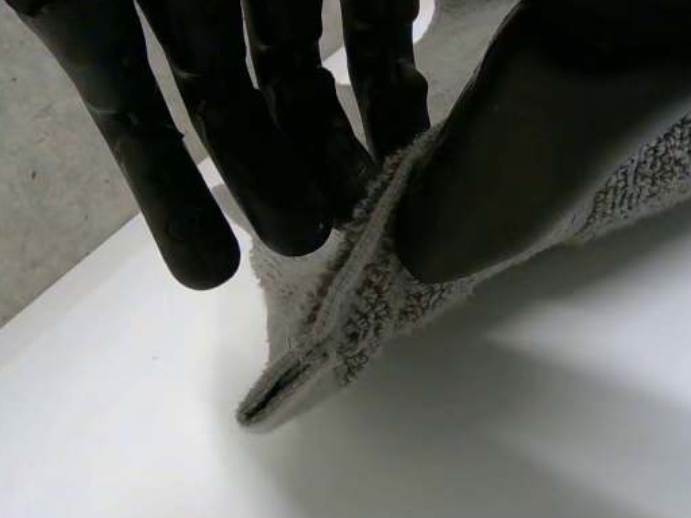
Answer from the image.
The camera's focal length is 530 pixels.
Q: What's the distance from my viewpoint to the surface at [19, 302], in cm?
A: 58.6
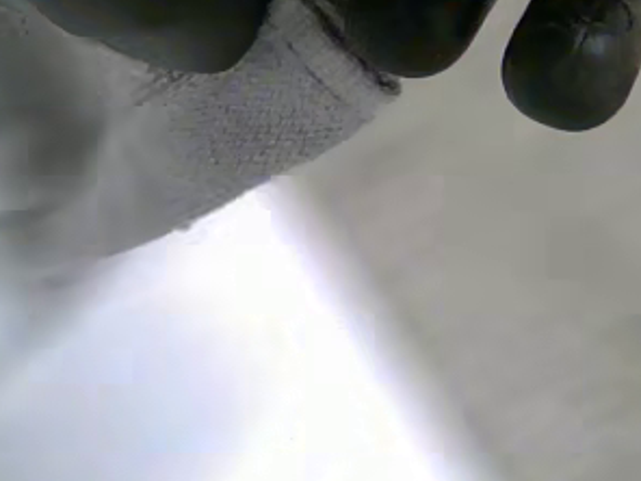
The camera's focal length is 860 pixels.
Q: What's the distance from my viewpoint to the surface at [332, 178], in cm?
A: 60.9
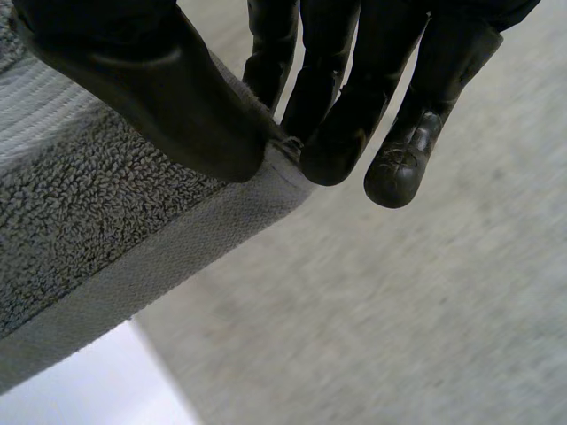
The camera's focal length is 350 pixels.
Q: What's the distance from my viewpoint to the surface at [465, 135], in cm?
A: 54.9
